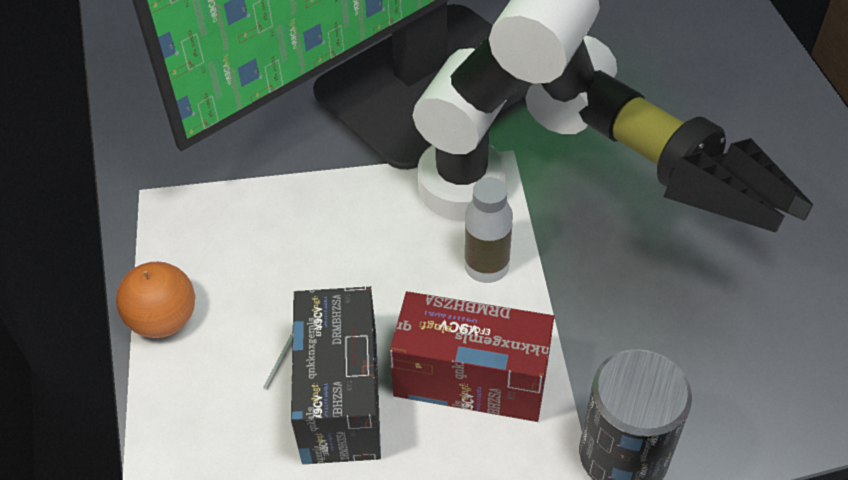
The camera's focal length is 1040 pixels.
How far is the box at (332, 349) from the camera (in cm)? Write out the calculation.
Actual size ≈ 14.2 cm
Opposite edges: (330, 289), (337, 461)
Size in the image = √((337 - 330)² + (461 - 289)²) = 172 px
Distance = focal length · actual size / size in the image = 1040 · 14.2 / 172 = 85.9 cm
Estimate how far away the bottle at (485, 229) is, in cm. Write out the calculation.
Actual size ≈ 4.1 cm
Opposite edges: (465, 229), (511, 230)
Size in the image = √((511 - 465)² + (230 - 229)²) = 46 px
Distance = focal length · actual size / size in the image = 1040 · 4.1 / 46 = 92.7 cm
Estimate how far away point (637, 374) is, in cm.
78.6
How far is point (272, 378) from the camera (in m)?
0.913
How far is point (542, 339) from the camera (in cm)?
84.8
